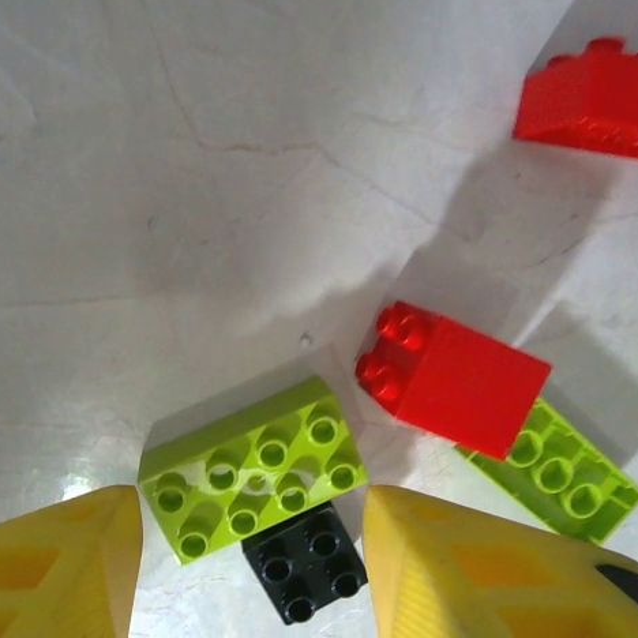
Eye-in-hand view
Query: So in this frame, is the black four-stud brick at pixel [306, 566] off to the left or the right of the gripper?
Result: right
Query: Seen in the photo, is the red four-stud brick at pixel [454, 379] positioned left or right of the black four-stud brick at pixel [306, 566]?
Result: right
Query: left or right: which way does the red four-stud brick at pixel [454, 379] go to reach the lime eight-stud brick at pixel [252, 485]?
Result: left
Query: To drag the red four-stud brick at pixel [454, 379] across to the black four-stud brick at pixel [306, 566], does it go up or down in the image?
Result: down
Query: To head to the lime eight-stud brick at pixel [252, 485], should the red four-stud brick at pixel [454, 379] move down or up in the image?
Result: down
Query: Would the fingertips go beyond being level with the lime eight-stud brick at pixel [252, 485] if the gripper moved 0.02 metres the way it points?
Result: no
